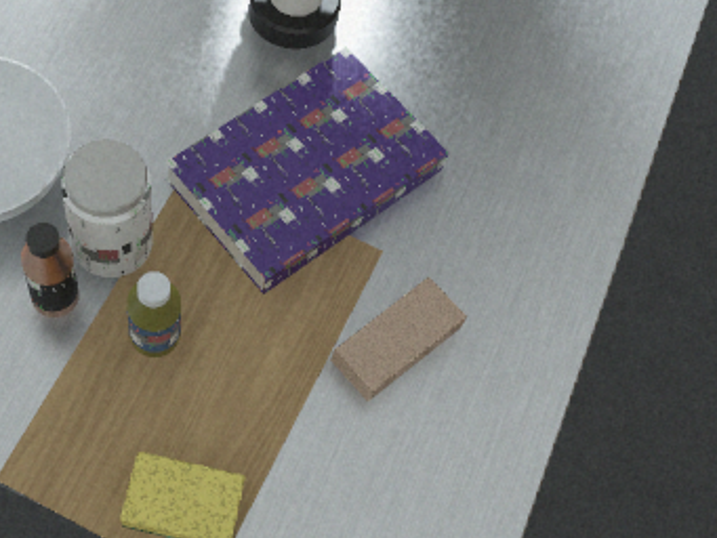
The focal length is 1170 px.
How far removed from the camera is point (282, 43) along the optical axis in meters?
1.304

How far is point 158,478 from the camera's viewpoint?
3.460 ft

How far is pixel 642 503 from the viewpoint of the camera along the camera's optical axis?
74.36 inches

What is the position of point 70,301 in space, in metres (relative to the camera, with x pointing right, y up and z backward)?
(-0.283, -0.032, -1.124)

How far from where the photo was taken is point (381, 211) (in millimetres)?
1238

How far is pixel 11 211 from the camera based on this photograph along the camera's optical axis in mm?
1102

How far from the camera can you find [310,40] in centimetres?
130.5

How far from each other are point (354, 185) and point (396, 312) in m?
0.142

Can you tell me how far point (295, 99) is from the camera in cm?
124.3

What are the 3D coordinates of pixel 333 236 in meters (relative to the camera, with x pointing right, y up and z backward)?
(-0.027, 0.033, -1.189)

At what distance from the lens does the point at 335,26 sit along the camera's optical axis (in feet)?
4.355

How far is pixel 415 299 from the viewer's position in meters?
1.170

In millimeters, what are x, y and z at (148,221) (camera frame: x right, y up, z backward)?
(-202, 46, -1109)
